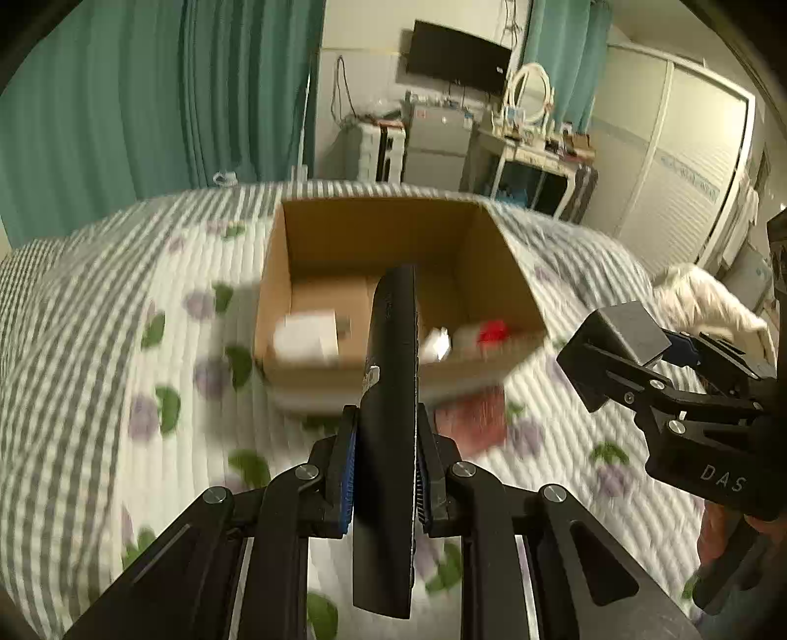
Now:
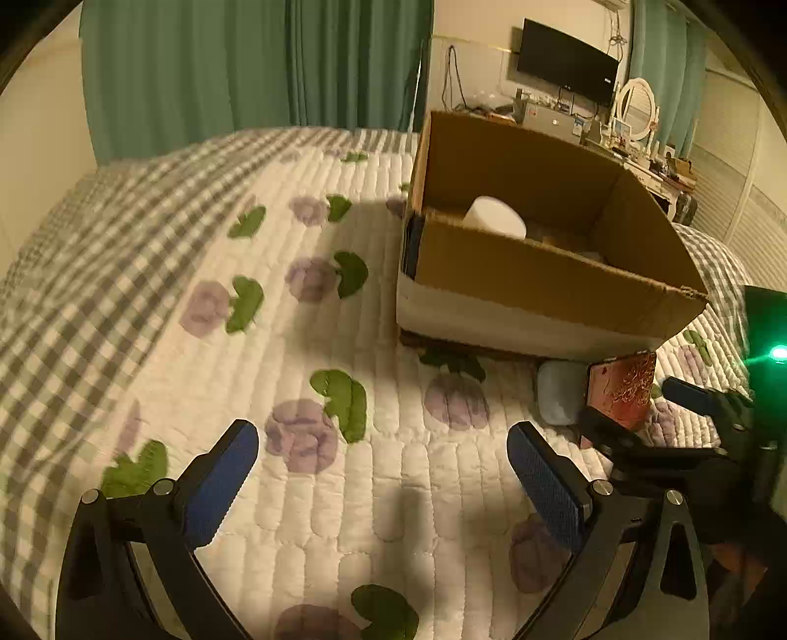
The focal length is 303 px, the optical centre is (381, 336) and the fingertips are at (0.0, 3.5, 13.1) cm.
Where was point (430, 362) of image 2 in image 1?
[310, 426]
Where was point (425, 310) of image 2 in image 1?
[293, 399]
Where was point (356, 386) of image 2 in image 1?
[260, 459]
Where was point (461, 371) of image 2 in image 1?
[335, 428]
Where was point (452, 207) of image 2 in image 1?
[319, 273]
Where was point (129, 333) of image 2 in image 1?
[96, 453]
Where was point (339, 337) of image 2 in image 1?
[240, 423]
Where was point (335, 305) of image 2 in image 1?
[232, 397]
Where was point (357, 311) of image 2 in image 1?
[250, 399]
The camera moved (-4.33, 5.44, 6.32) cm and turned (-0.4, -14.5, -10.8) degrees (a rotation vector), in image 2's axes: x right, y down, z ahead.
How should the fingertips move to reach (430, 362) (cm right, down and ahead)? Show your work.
In image 1: (310, 426)
Lens distortion: too large to triangulate
Depth by eye: about 19.7 cm
Right of the camera = (x - centre x) * depth / focal length = (430 - 381) * 19.7 / 303 = 3.2 cm
Down from the camera = (y - centre y) * depth / focal length = (362 - 336) * 19.7 / 303 = 1.7 cm
From the fingertips = (right, down, depth) - fingertips = (3.2, 1.7, 19.7) - (0.0, 3.5, 13.1) = (3.2, -1.8, 6.6) cm
Is that point where the fingertips would close? no
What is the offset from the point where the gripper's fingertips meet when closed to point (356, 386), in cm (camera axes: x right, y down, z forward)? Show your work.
In image 1: (260, 459)
Lens distortion: too large to triangulate
Depth by eye: about 17.5 cm
Right of the camera = (x - centre x) * depth / focal length = (356 - 381) * 17.5 / 303 = -1.4 cm
Down from the camera = (y - centre y) * depth / focal length = (386 - 336) * 17.5 / 303 = 2.9 cm
From the fingertips = (right, down, depth) - fingertips = (-1.4, 2.9, 17.5) - (0.0, 3.5, 13.1) = (-1.4, -0.6, 4.4) cm
Is that point where the fingertips would close? no
